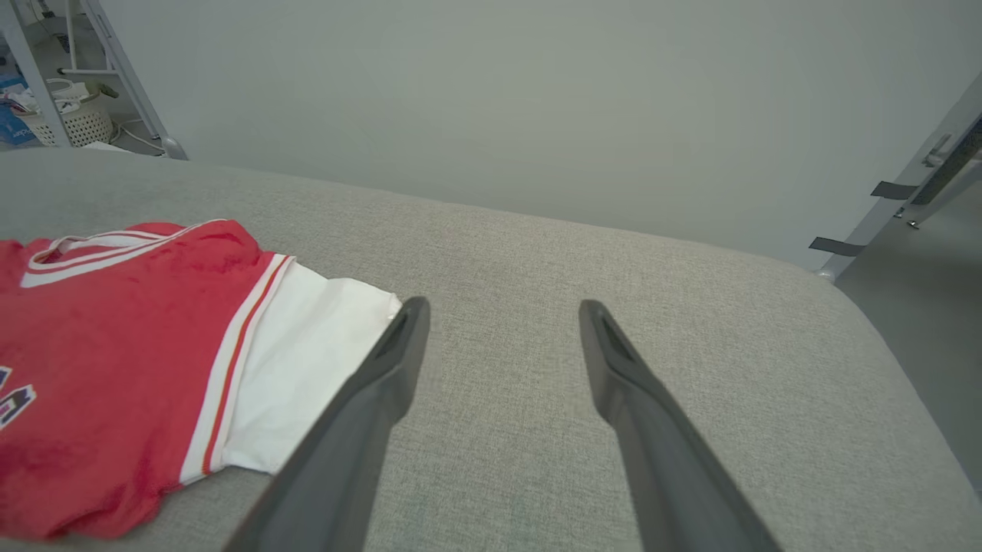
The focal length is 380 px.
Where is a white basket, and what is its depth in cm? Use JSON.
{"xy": [87, 121], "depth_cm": 114.3}
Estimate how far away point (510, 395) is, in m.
0.229
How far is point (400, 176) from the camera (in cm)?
62.8
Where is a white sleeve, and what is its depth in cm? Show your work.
Location: (325, 319)
Opposite edges: (247, 467), (348, 278)
Apparent size = √((348 - 247)² + (467 - 278)²) = 214 px
Actual size ≈ 13.4 cm
Distance = focal length · actual size / apparent size = 380 · 13.4 / 214 = 23.8 cm
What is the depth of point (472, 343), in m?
0.256
